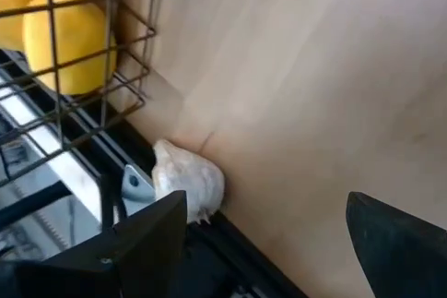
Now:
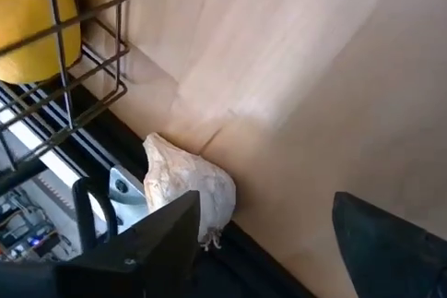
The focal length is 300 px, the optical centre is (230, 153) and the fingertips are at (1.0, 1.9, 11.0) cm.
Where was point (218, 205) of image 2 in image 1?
[209, 188]
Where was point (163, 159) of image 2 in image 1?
[169, 155]
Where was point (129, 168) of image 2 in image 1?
[140, 165]
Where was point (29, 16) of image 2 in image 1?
[86, 44]
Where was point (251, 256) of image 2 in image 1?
[234, 240]
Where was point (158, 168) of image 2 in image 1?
[164, 161]
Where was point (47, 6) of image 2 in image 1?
[102, 36]
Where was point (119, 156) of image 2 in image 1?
[132, 156]
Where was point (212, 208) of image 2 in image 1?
[205, 189]
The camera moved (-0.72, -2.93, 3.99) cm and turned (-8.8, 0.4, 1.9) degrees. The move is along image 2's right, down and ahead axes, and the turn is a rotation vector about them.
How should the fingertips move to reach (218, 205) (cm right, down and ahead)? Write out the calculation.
In image 1: (209, 188)
Lens distortion: small
Corrected for the turn = (209, 188) rotated by (8.8, -0.4, -1.9) degrees = (207, 142)
Shift in y = 142 - 205 = -63 px
Pixels from centre = 142 - 153 = -11 px
Depth = (focal length * move down - pixels from centre * move ahead) / shift = (300 * (-2.93) - (-11) * 3.99) / (-63) = (-879 - (-43.89)) / (-63) = -835.11 / (-63) = 13.3 cm
Right of the camera = (x - centre x) * depth / focal length = (218 - 230) * 13.3 / 300 = -0.5 cm
Down from the camera = (y - centre y) * depth / focal length = (205 - 153) * 13.3 / 300 = 2.3 cm
Offset = (right, down, depth) - fingertips = (-0.5, 2.3, 13.3) - (1.0, 1.9, 11.0) = (-1.5, 0.4, 2.3) cm
Is that point where the fingertips would close? no
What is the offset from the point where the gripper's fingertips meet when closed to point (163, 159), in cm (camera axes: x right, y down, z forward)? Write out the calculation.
In image 1: (169, 155)
Lens distortion: small
Corrected for the turn = (169, 155) rotated by (8.8, -0.4, -1.9) degrees = (165, 111)
Shift in y = 111 - 159 = -48 px
Pixels from centre = 111 - 153 = -42 px
Depth = (focal length * move down - pixels from centre * move ahead) / shift = (300 * (-2.93) - (-42) * 3.99) / (-48) = (-879 - (-167.58)) / (-48) = -711.42 / (-48) = 14.8 cm
Right of the camera = (x - centre x) * depth / focal length = (163 - 230) * 14.8 / 300 = -3.3 cm
Down from the camera = (y - centre y) * depth / focal length = (159 - 153) * 14.8 / 300 = 0.3 cm
Offset = (right, down, depth) - fingertips = (-3.3, 0.3, 14.8) - (1.0, 1.9, 11.0) = (-4.3, -1.6, 3.8) cm
Is that point where the fingertips would close? no
